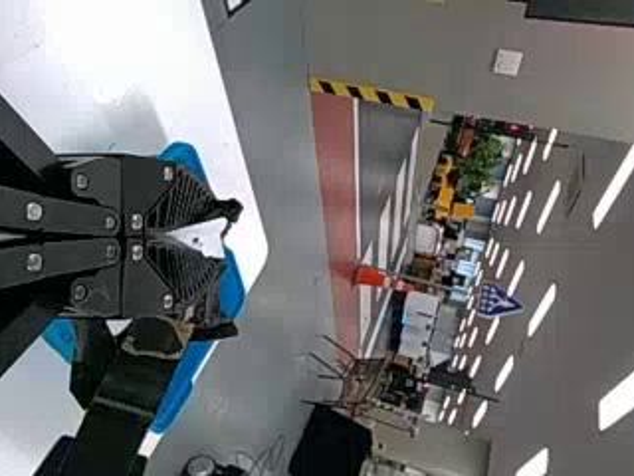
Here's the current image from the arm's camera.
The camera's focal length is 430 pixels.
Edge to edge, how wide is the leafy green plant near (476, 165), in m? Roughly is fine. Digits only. 0.84
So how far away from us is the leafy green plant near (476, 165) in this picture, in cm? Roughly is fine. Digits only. 1008
